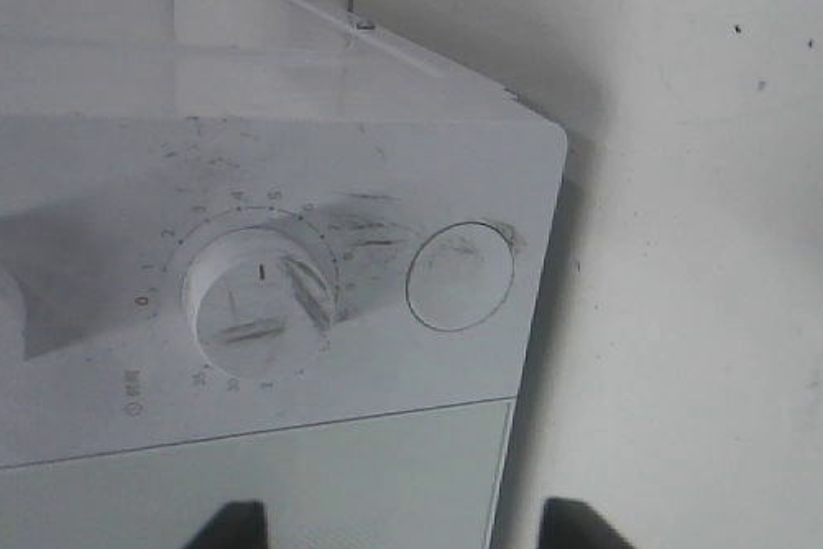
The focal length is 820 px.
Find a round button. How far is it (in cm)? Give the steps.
Location: (460, 273)
Edge pixels: (420, 317), (502, 235)
Size in pixels = √((502 − 420)² + (317 − 235)²) = 116 px
Actual size ≈ 3.5 cm
Depth = focal length × actual size / size in pixels = 820 × 3.5 / 116 = 24.7 cm
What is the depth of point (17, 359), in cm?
19.6
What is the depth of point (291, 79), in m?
0.249
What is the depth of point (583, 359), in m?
0.266
